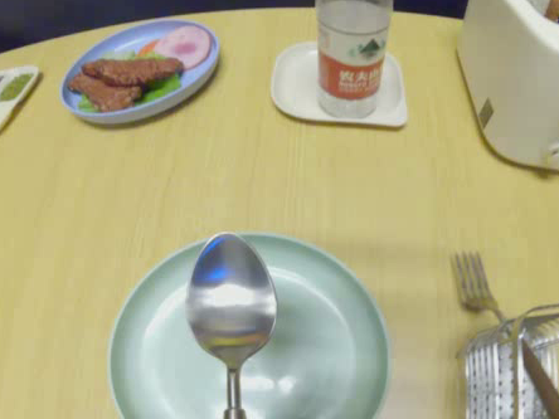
- Find which of the surface at (x=163, y=64) and the pale green plate @ (x=330, y=361) lies farther from the camera.
A) the pale green plate @ (x=330, y=361) B) the surface at (x=163, y=64)
- B
- Give me the depth of the white toaster @ (x=544, y=78).
A) 0.253 meters B) 0.443 meters
- A
- how far apart the white toaster @ (x=544, y=78) and the pale green plate @ (x=330, y=361)
A) 0.302 meters B) 0.632 meters
- A
- Does the surface at (x=118, y=169) lie farther from the camera than the surface at (x=61, y=396)?
A) Yes B) No
- A
- At what distance from the camera does the surface at (x=72, y=162) appear?
A) 1.184 meters B) 0.826 meters C) 0.577 meters D) 0.402 meters
- D
- I want to know how far the surface at (x=407, y=220) is from the camera.
A) 0.509 meters B) 0.774 meters C) 0.335 meters D) 0.220 meters
- C
